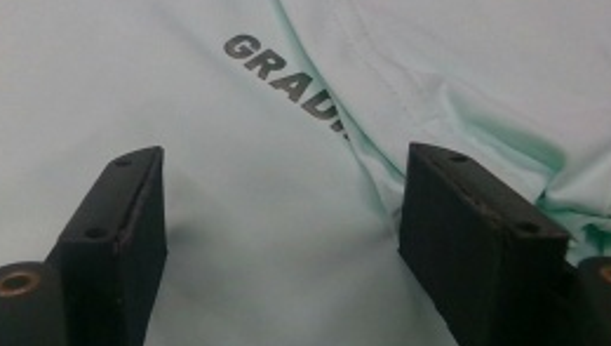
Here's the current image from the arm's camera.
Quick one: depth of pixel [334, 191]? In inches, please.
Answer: approximately 3.9 in
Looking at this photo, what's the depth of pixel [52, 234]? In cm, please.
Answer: approximately 9.2 cm
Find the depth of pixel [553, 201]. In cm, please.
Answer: approximately 10.2 cm
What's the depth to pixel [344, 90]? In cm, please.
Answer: approximately 11.5 cm
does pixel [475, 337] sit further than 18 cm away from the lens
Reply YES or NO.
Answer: NO
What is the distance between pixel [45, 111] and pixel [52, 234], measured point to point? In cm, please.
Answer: approximately 3.9 cm
